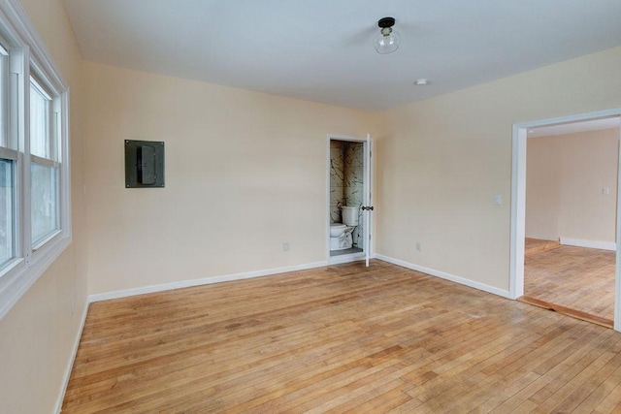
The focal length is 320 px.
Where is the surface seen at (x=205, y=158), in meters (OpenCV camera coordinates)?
(-1.31, -0.60, 3.97)

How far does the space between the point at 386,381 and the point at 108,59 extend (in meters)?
3.86

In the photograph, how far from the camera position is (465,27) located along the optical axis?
2.52 meters

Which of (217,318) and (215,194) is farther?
(215,194)

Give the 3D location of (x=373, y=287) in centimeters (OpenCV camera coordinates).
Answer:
(79, 101, 400)

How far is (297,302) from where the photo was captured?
3496 mm

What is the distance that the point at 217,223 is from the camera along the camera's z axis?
4.08m

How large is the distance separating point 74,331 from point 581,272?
6.10 metres

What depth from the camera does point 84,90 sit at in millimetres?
3262

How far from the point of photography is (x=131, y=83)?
139 inches

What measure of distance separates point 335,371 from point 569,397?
4.68 feet

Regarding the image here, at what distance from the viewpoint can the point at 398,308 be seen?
330 centimetres

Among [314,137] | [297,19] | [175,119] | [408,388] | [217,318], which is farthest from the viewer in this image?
[314,137]

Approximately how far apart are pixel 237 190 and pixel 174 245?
1.03 meters

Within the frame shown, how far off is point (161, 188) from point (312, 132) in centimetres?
227

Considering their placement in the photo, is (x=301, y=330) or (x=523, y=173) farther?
(x=523, y=173)

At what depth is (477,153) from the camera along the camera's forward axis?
3.91 metres

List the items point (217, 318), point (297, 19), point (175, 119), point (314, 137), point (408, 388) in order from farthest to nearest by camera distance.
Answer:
point (314, 137)
point (175, 119)
point (217, 318)
point (297, 19)
point (408, 388)

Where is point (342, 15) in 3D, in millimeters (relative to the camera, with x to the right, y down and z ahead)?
(233, -1419, 2352)

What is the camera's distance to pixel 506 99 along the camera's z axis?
360cm

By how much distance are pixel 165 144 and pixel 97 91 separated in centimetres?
83

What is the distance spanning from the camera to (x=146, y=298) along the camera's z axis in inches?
140

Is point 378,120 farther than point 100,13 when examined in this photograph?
Yes
